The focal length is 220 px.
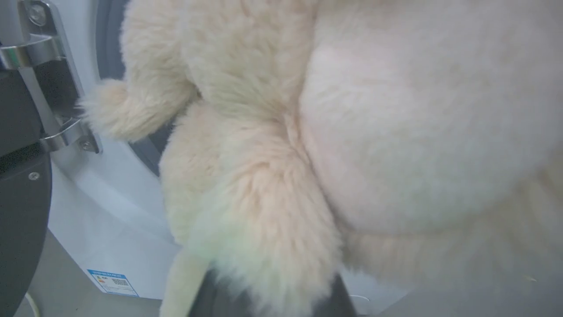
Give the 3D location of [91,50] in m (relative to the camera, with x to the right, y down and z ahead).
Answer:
(-0.157, -0.087, 0.177)

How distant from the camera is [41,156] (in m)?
0.174

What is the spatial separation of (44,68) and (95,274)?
0.402 metres

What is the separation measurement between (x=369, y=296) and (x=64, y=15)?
1.830ft

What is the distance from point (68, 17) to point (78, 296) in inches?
21.72

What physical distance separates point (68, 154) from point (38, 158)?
6.4cm

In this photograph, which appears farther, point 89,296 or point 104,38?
point 89,296

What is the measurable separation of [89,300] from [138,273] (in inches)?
7.15

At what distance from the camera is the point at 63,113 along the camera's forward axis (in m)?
0.194

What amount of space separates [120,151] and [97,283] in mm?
368

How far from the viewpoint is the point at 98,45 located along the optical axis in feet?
0.573

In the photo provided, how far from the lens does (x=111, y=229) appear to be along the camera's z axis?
0.298 metres

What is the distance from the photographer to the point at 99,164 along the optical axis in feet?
0.801

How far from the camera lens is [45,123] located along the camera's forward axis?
170 millimetres

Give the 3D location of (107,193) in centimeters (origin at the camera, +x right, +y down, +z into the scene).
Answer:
(-20.5, 4.9, 25.7)

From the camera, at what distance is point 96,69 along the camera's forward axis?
187mm

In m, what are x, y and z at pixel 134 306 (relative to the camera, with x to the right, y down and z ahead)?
(-0.297, 0.320, 0.436)

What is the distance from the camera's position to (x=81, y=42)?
0.566 feet

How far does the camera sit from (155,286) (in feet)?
1.325
